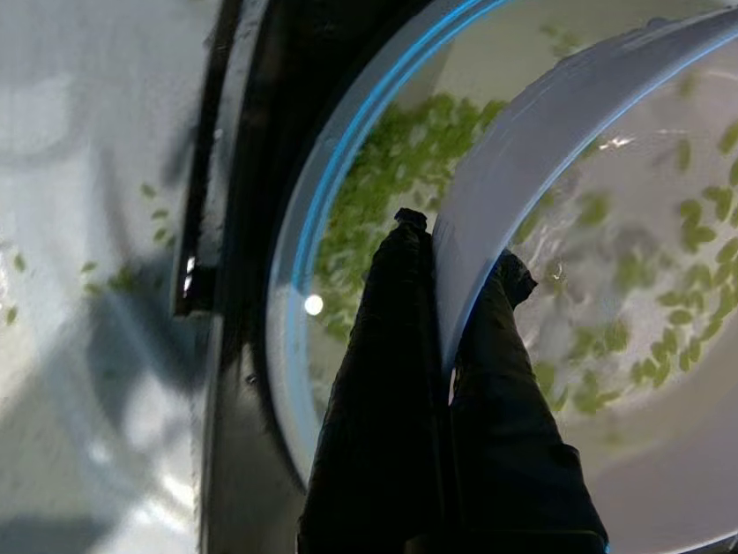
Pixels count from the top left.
Q1. How far from the camera would you say point <176, 404> is? (in inches) Answer in JSON.
A1. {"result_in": 13.3}

Q2. What's the camera's distance to point <60, 181>? (in inches) Answer in JSON.
A2. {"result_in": 11.3}

Q3. Any idea how far point <84, 516> is from point <60, 181>? (in inches) Answer in JSON.
A3. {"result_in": 7.9}

